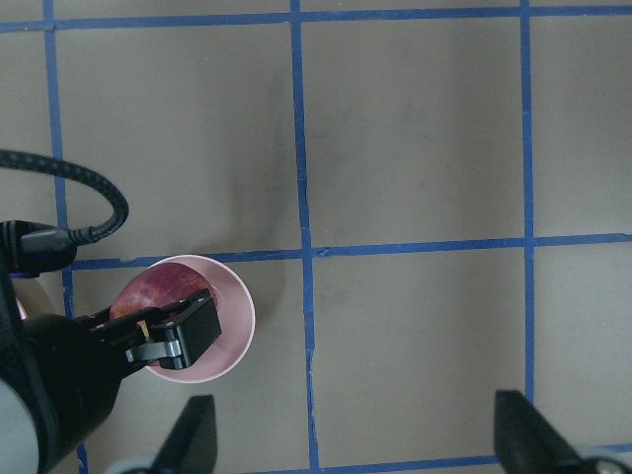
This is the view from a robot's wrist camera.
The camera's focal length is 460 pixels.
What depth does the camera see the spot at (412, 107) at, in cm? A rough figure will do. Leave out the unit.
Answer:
47
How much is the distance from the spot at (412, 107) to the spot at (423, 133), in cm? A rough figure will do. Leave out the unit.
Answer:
3
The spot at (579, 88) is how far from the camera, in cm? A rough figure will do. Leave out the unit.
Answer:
48
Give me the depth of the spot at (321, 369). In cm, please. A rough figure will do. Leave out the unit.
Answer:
49
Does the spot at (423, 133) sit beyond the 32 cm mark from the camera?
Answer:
Yes
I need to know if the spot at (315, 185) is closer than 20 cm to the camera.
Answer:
No
